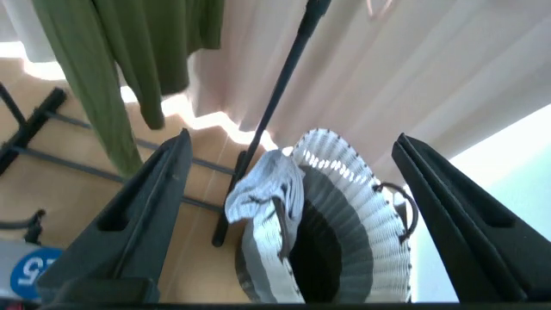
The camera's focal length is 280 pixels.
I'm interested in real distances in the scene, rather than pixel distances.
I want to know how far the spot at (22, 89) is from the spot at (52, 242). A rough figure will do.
Roughly 54 cm
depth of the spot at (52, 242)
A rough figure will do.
Roughly 82 cm
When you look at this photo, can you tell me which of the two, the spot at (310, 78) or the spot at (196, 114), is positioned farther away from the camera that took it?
The spot at (196, 114)
